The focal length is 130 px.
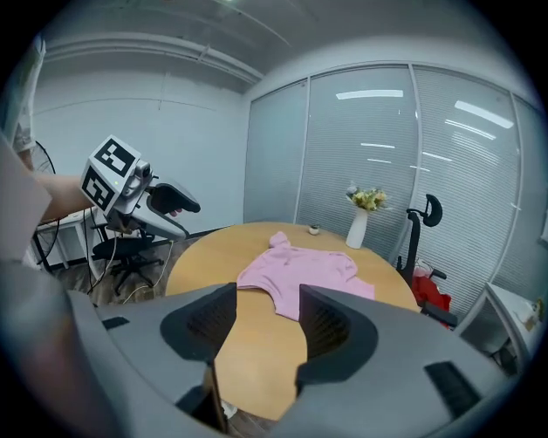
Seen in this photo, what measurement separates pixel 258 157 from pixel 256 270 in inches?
70.20

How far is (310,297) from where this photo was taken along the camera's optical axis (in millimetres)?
94

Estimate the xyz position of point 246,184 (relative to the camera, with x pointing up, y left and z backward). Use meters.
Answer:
(0.569, 0.451, -2.099)

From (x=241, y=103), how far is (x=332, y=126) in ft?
5.244

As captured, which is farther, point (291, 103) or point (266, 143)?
point (266, 143)

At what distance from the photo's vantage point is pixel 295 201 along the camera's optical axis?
1531 millimetres

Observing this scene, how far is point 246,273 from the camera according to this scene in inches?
15.29

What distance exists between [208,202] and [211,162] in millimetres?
602

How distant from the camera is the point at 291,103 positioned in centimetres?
129.5

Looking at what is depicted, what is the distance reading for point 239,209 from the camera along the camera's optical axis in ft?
7.263

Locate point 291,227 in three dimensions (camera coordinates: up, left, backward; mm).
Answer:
(-59, -120, -924)

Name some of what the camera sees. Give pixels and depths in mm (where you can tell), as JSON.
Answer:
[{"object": "black office chair", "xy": [414, 242]}, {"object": "white vase", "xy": [357, 229], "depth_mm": 677}]

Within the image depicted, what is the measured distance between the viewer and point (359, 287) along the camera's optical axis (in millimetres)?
367

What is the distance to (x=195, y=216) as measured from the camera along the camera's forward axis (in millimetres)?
1793

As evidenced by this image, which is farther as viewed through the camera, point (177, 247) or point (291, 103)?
point (177, 247)

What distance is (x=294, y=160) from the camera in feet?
4.731

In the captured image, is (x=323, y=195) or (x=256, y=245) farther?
(x=323, y=195)

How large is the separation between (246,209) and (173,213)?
198.1 cm
